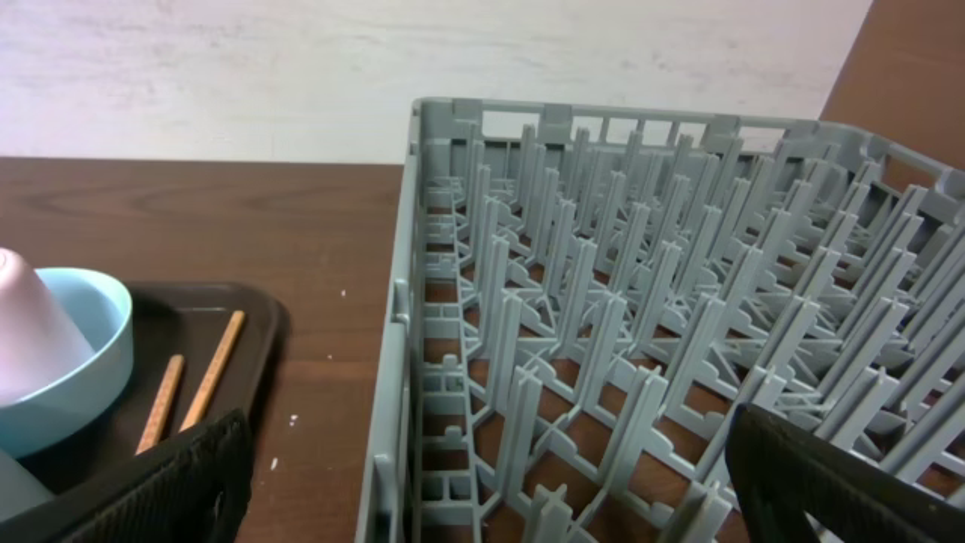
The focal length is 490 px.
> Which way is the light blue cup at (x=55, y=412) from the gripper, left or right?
Relative to the end effector, the light blue cup at (x=55, y=412) falls on the left.
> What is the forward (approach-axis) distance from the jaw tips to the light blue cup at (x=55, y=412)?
Ignoring sideways offset, the light blue cup at (x=55, y=412) is ahead of the fingertips along the approach axis by 0.114 m.
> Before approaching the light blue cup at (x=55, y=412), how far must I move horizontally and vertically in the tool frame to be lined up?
The sideways and vertical offset from the gripper's axis to the light blue cup at (x=55, y=412) is 0.208 m left and 0.092 m down.
